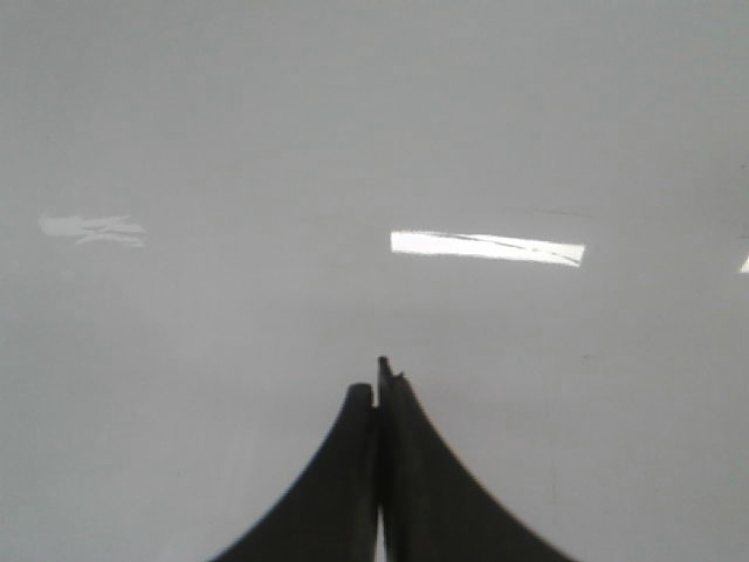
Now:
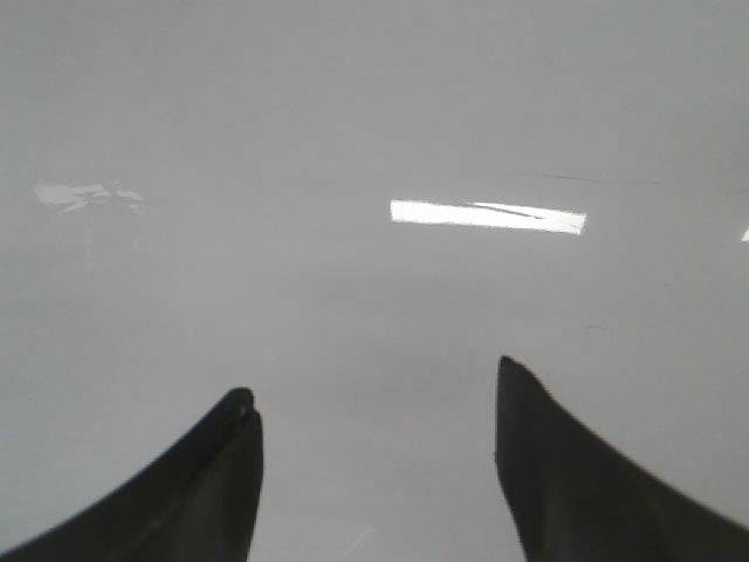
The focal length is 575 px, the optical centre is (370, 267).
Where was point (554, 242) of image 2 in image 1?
[552, 274]
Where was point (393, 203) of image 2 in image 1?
[393, 234]
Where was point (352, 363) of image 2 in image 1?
hidden
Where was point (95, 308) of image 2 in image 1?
[96, 339]
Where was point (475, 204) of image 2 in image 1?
[473, 236]
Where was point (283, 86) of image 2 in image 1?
[286, 121]
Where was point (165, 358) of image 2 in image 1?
[164, 390]
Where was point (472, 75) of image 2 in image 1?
[469, 111]
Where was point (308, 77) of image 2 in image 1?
[310, 113]
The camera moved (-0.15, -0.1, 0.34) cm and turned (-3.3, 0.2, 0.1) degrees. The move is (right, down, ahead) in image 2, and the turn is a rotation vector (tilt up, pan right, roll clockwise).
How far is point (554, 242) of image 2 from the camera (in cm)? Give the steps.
Match in image 1: (552, 274)
Lens distortion: small
With the camera's turn undone = (552, 274) rotated by (3.3, -0.2, -0.1) degrees = (550, 241)
Parallax in x = 550 - 554 = -4 px, too small to triangulate
Depth: about 38.6 cm
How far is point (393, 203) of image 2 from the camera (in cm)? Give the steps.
Match in image 1: (393, 234)
Lens distortion: small
With the camera's turn undone = (393, 234) rotated by (3.3, -0.2, -0.1) degrees = (391, 201)
Parallax in x = 391 - 393 = -2 px, too small to triangulate
Depth: about 39.8 cm
